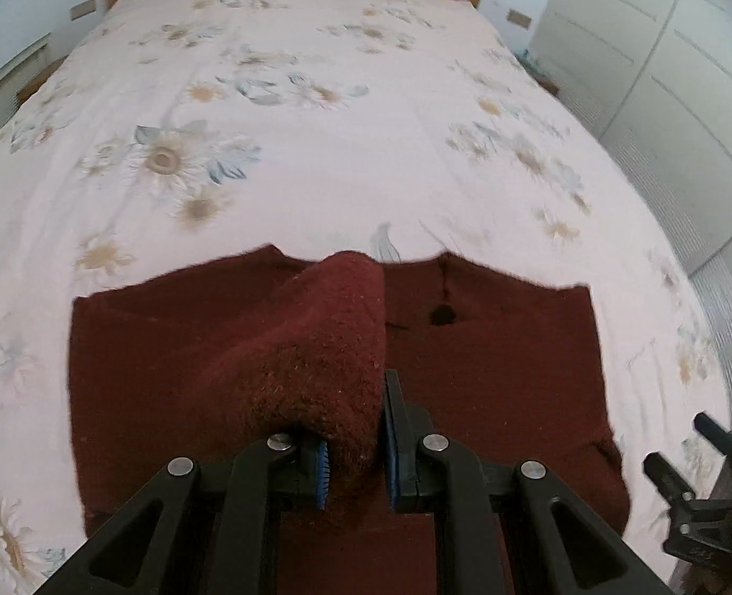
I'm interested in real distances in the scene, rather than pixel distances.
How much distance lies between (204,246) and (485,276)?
282 mm

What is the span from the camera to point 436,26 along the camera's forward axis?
2.831 ft

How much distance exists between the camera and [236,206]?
12.43 inches

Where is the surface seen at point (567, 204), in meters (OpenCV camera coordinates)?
(0.342, -0.155, 0.458)

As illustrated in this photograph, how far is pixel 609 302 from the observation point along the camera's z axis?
0.369m

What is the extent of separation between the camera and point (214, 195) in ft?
1.043

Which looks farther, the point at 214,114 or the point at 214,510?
the point at 214,114

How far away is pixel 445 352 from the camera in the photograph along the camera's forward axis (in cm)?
27.2

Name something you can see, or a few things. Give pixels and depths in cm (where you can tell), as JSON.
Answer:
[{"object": "sweater sleeve", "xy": [330, 338]}, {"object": "dark red knit sweater", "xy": [485, 361], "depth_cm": 27.4}]

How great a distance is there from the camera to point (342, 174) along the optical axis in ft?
1.213

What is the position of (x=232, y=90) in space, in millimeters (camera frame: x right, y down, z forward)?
(-226, -358, 444)

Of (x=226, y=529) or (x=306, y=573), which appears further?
(x=306, y=573)

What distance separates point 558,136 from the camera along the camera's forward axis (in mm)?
625

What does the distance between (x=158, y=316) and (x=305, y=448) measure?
0.223 m

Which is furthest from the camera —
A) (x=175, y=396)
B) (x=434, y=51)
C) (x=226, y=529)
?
(x=434, y=51)

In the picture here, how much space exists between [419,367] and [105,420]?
264 millimetres

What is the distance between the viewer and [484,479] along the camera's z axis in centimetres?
6.7

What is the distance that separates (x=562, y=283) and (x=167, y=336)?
1.419 feet
